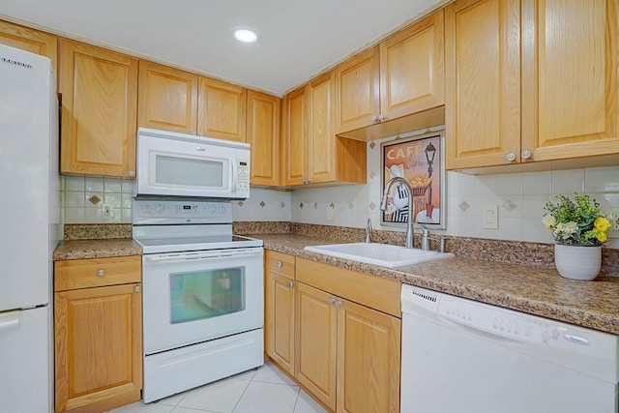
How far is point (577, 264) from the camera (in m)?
1.081
